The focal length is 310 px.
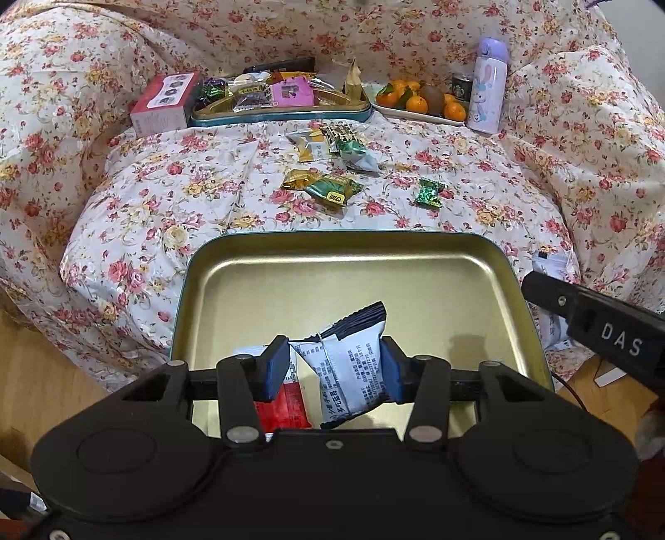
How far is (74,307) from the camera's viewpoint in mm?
317

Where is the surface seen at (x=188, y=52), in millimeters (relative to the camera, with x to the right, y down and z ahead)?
(-291, -433, 448)

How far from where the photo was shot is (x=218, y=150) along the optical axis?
1.345 feet

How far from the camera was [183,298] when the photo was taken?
231 millimetres

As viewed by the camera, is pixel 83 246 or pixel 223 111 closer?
pixel 83 246

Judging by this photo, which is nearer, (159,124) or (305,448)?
(305,448)

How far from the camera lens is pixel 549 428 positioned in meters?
0.052

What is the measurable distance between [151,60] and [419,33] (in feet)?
1.690

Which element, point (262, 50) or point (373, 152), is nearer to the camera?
point (373, 152)

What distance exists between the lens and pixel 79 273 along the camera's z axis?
274 millimetres

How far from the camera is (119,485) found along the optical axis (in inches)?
1.42

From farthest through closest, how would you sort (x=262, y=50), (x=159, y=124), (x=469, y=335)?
(x=262, y=50), (x=159, y=124), (x=469, y=335)

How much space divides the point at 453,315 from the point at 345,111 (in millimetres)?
361

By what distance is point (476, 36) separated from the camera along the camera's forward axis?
425mm

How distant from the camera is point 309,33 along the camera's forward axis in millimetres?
461

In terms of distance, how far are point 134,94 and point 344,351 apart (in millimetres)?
578

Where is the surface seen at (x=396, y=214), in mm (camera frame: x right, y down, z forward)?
(70, -65, 353)

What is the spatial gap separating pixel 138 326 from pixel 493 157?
0.568m

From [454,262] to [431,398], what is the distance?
0.264 meters

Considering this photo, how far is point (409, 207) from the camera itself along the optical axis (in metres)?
0.362

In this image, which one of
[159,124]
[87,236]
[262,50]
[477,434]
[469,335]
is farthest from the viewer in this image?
[262,50]

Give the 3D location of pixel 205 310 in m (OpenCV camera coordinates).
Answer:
(-0.117, 0.035, 0.261)

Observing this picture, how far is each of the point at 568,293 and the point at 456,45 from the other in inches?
22.95
